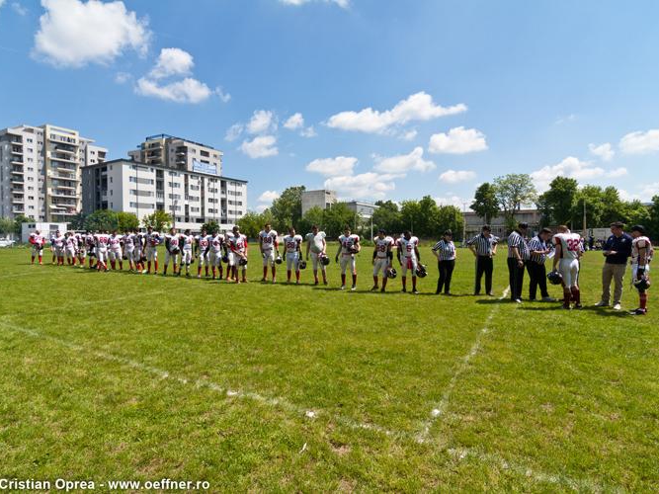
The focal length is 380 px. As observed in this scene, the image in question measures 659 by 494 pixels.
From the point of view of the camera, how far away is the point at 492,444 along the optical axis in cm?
358

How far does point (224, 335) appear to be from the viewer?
23.2 ft

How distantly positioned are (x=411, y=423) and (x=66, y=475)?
10.4ft

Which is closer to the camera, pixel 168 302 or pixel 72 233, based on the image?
pixel 168 302

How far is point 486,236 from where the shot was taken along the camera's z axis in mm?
11700

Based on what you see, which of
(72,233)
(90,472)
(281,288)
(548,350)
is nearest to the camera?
(90,472)

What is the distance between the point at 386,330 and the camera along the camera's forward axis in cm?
755

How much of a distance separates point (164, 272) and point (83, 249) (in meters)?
8.47

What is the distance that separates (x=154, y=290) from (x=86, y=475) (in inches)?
389

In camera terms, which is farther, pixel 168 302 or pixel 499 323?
pixel 168 302

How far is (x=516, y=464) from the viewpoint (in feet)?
10.8

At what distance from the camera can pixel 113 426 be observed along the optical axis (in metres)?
3.82

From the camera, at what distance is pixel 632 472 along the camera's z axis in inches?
125

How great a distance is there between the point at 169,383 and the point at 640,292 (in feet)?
34.6

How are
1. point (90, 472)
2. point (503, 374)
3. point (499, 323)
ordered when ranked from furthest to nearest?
1. point (499, 323)
2. point (503, 374)
3. point (90, 472)

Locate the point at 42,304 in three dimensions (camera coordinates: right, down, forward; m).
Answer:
(-7.46, 1.51, 9.70)

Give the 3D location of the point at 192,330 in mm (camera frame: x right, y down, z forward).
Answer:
(-2717, 1656, 7412)

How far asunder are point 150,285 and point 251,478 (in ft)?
39.6

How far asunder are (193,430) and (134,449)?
1.75ft

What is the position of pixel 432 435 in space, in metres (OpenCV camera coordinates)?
(1.01, 1.86, 3.74)

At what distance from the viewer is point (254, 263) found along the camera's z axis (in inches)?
972

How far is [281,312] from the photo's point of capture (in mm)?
9054

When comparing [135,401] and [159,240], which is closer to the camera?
[135,401]
